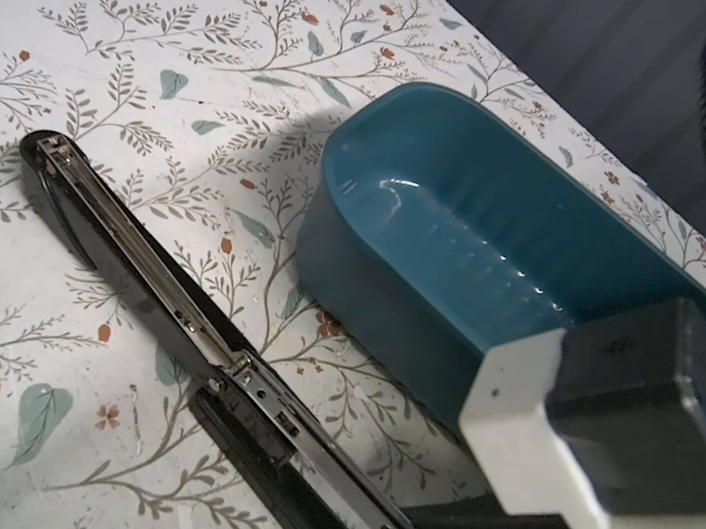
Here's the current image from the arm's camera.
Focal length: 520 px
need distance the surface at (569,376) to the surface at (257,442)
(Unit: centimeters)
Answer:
~13.7 cm.
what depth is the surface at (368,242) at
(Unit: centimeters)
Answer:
~23.2 cm.
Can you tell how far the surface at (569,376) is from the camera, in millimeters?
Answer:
~114 mm.
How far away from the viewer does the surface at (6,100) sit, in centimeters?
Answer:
~26.3 cm.
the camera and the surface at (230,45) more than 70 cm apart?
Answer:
Nope.
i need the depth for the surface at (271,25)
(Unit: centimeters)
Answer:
~43.0 cm.
